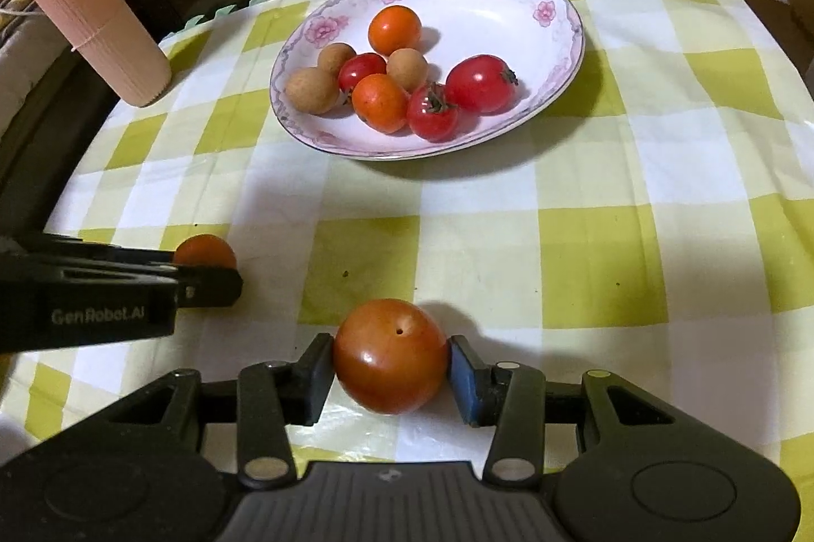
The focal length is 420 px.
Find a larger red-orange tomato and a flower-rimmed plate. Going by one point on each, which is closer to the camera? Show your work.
Larger red-orange tomato: pixel (391, 355), depth ≈ 12.1 cm
Flower-rimmed plate: pixel (566, 20), depth ≈ 19.3 cm
Depths: 12.1 < 19.3
Closer: larger red-orange tomato
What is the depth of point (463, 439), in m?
0.152
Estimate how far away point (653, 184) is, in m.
0.172
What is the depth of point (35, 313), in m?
0.077
